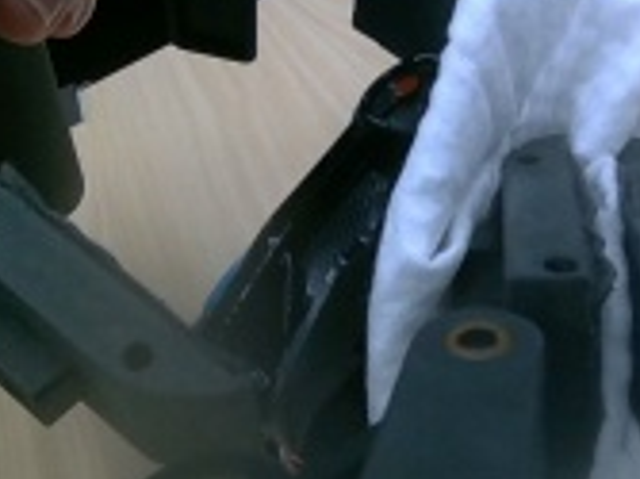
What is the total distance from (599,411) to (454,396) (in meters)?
0.022

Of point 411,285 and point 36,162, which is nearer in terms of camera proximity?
point 411,285

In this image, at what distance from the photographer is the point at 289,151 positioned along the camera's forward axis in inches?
15.83

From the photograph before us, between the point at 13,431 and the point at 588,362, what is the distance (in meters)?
0.313

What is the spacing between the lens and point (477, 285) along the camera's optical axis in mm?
88

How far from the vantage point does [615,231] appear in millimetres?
90

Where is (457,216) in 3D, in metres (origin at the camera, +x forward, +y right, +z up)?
(0.092, 0.015, 0.003)

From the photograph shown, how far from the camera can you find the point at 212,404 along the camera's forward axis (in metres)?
0.087

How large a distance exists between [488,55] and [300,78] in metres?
0.354

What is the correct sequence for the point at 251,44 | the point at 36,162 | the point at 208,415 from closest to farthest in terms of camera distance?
1. the point at 208,415
2. the point at 251,44
3. the point at 36,162

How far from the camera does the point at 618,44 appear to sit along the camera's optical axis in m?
0.108

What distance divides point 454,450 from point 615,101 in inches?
2.46

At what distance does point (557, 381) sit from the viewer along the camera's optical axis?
0.076 metres

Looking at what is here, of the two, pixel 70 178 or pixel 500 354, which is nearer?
pixel 500 354

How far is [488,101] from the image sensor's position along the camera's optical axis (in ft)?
0.312

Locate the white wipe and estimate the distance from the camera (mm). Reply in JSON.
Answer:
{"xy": [626, 59], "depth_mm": 106}

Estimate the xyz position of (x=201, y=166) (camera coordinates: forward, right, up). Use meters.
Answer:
(0.423, -0.055, 0.036)

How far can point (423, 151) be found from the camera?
9.1cm
